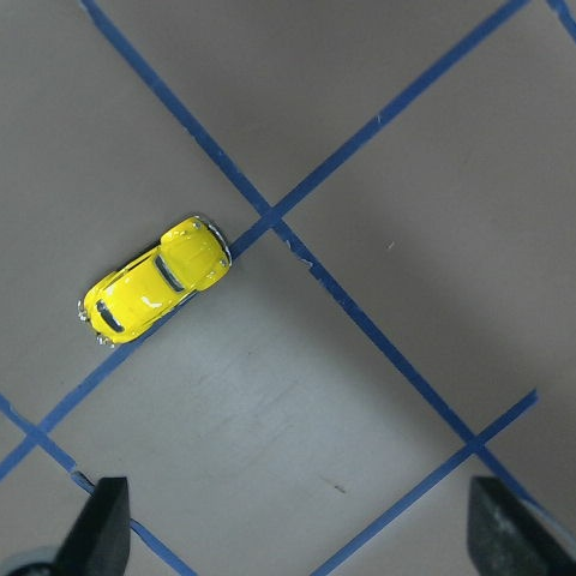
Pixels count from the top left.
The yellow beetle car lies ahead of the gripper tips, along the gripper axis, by 22.1 centimetres.
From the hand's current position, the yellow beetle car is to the left.
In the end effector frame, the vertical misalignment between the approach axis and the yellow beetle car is 5.4 centimetres up.
